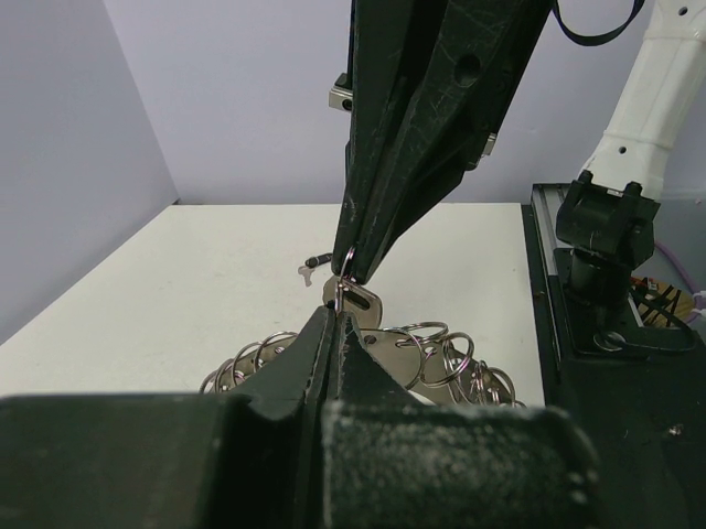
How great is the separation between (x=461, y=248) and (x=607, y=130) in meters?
0.26

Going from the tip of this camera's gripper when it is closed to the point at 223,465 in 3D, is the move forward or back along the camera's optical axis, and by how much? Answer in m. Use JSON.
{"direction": "back", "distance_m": 0.113}

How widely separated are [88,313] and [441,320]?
505 mm

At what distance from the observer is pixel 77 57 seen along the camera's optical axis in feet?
2.31

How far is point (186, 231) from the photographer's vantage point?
0.80m

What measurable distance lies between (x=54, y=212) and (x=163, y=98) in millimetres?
305

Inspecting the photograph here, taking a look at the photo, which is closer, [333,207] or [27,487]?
[27,487]

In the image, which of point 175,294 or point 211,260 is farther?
point 211,260

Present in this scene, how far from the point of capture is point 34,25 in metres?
0.63

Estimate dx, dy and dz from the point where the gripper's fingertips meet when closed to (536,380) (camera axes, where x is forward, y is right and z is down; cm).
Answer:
(28.6, 19.3, 9.5)

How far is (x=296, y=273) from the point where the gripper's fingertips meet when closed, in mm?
502

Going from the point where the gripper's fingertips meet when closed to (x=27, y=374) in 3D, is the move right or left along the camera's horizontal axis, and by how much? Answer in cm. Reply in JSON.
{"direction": "left", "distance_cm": 40.2}

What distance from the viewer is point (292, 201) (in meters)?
0.90

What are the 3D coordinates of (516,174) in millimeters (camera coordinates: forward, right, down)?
(757, 291, -166)

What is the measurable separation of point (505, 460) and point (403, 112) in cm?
13.7

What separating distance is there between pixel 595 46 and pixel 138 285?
0.77m

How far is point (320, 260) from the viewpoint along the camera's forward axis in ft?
2.15

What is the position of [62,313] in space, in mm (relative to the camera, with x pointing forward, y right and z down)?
(637, -428, 66)

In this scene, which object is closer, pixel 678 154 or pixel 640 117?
pixel 640 117

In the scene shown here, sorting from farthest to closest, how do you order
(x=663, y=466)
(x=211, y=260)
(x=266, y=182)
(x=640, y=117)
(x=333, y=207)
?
(x=266, y=182) → (x=333, y=207) → (x=211, y=260) → (x=640, y=117) → (x=663, y=466)

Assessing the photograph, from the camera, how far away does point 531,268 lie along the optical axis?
58.3 centimetres

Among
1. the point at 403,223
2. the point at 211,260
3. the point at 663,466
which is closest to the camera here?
the point at 403,223

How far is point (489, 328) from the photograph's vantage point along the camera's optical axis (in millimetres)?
502

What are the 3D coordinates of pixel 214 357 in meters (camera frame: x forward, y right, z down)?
(0.524, -0.165, 0.107)

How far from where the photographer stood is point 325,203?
0.88 metres

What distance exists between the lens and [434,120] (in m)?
0.14

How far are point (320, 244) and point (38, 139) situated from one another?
455 millimetres
